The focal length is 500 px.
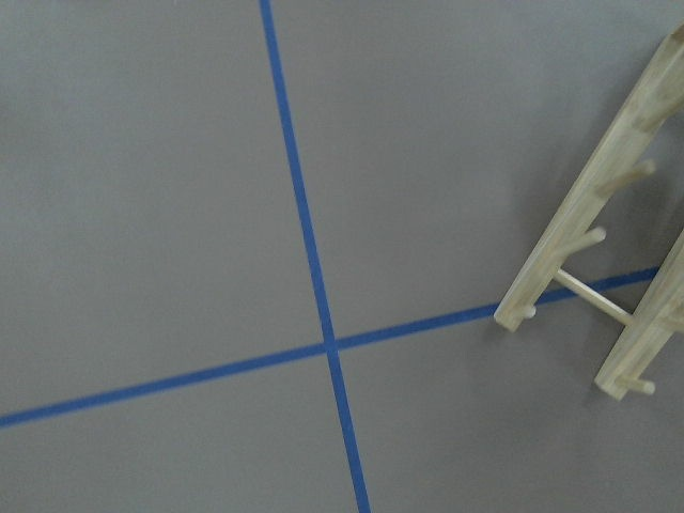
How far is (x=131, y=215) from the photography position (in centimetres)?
43.3

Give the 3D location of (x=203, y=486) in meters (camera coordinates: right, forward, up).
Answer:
(-0.116, 0.414, -0.191)

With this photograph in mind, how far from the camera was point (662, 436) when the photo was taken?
0.406 meters

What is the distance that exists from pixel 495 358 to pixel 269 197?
0.236 m

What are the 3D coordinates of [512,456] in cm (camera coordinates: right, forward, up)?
(14.1, 41.0, -16.4)

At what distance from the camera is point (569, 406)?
41.1 cm

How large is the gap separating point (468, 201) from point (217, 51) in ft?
0.847

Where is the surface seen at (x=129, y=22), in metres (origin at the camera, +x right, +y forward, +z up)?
(-0.190, 0.444, 0.212)

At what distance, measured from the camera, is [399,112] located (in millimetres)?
434

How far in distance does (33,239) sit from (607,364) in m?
0.500

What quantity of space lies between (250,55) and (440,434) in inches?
14.44

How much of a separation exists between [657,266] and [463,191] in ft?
0.558

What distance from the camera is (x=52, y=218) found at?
1.427 feet

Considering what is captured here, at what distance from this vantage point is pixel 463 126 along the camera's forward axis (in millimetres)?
432

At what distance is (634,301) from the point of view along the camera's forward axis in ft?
1.343

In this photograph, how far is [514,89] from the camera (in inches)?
17.02

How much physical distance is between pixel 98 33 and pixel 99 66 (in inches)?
1.21

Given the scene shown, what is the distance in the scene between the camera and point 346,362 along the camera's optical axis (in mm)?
419
